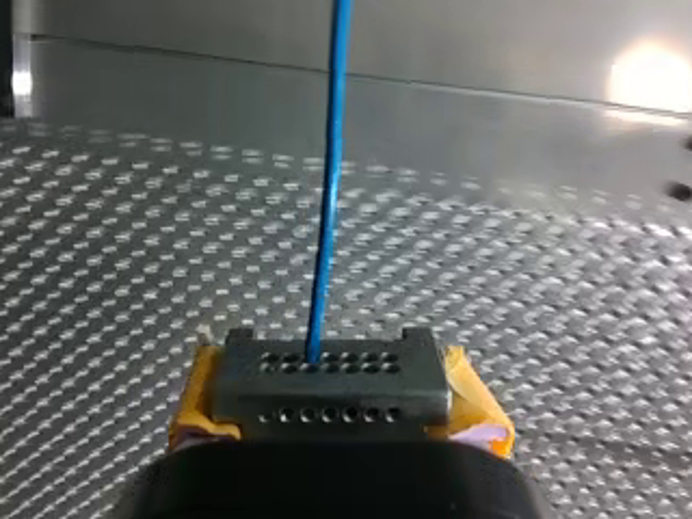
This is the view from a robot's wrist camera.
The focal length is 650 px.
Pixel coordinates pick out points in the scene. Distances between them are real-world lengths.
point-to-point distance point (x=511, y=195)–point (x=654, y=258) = 10.0 centimeters
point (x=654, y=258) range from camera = 42.4 centimeters
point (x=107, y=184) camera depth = 42.6 centimeters
